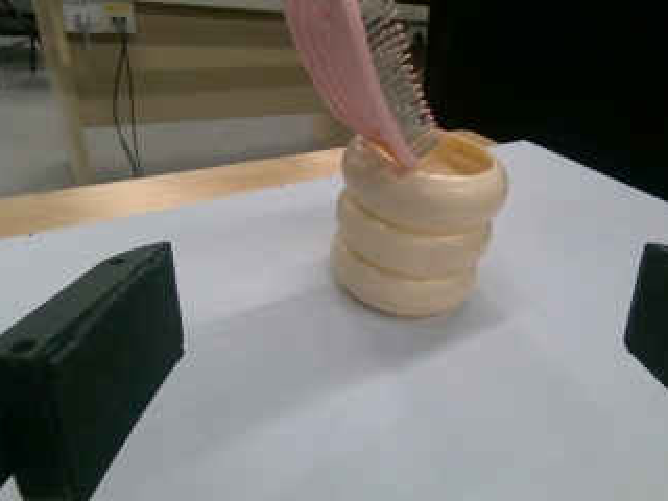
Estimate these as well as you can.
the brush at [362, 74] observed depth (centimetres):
19.2
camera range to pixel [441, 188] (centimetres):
24.2
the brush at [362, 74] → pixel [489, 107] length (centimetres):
131.7
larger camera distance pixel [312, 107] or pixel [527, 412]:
pixel [312, 107]
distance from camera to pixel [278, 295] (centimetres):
30.2
